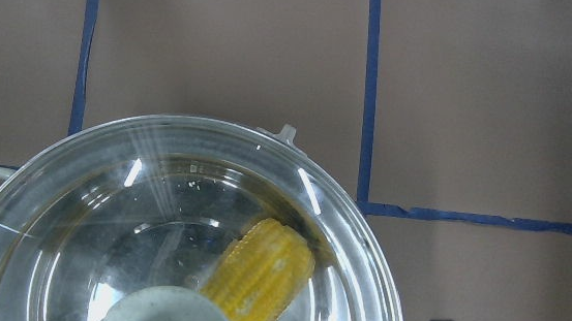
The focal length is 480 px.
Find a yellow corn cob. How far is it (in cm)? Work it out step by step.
Position in the image: (260, 274)
Edges: (222, 257), (286, 307)
Span in the image = √((286 - 222)² + (307 - 257)²) = 81 px
Real span ≈ 5.2 cm
Distance from the camera = focal length × real span / span in the image = 480 × 5.2 / 81 = 30.8 cm
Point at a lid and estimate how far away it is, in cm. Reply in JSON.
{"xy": [136, 203], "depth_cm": 34.5}
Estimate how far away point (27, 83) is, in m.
0.39
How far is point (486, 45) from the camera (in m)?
0.42
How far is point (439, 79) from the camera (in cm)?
41.2
